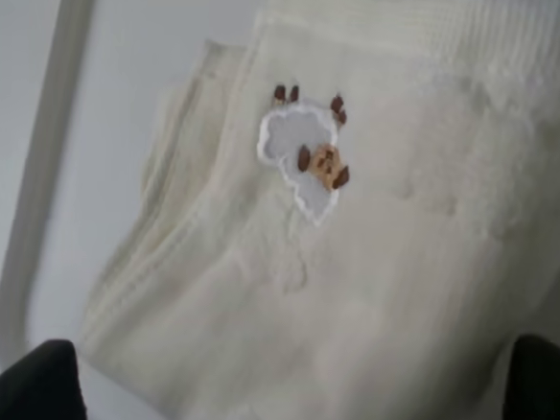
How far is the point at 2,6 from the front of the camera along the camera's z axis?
0.911 feet

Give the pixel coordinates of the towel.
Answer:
[370,281]

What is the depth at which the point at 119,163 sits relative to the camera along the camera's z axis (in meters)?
0.236

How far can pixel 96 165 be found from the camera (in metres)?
0.245

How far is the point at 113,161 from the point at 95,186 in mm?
15

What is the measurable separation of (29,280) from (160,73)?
121 millimetres

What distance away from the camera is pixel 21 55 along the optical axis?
27.2 cm

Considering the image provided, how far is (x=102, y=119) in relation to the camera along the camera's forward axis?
0.795 ft

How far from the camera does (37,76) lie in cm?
26.6

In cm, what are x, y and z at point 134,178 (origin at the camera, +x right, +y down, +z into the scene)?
(-5.7, -1.2, 23.0)

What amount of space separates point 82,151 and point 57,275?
57 millimetres

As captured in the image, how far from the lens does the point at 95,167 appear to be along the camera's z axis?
245 mm

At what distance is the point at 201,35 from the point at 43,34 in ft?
0.313

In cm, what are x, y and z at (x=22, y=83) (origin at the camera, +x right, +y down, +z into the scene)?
(-11.9, -5.9, 27.3)

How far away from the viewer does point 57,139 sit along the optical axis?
260 mm
